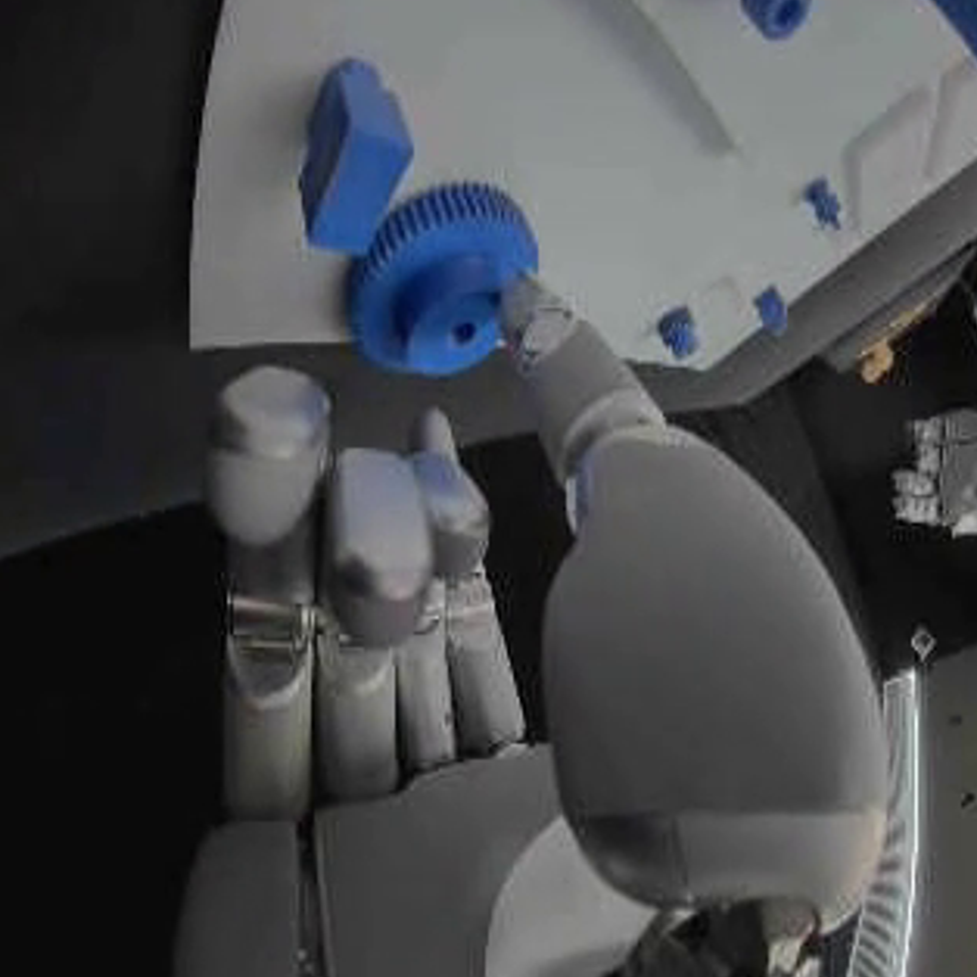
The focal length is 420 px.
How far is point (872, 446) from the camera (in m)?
2.023
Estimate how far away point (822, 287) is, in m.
0.321
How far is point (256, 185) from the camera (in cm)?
7.4
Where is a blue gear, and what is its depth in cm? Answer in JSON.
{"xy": [427, 294], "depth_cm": 10.7}
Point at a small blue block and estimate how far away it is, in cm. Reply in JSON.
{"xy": [359, 144], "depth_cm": 5.4}
